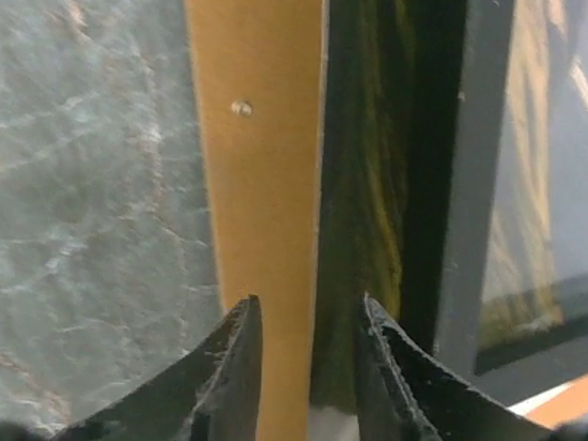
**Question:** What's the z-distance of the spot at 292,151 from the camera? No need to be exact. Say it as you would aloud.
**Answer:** nineteen centimetres

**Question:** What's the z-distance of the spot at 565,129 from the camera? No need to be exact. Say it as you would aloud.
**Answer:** twenty-six centimetres

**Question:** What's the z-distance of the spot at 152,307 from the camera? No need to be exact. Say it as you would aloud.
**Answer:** eighteen centimetres

